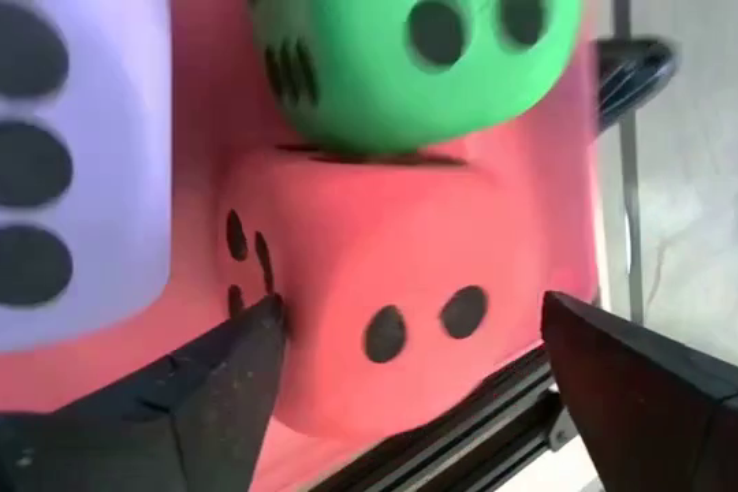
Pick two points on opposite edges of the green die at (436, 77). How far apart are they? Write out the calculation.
Physical size: about 8.5 cm
Opposite edges: (269, 77), (559, 77)
Size in the image = 559 - 269 = 290 px
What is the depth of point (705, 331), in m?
2.20
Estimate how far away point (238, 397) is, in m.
0.08
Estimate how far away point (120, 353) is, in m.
0.17
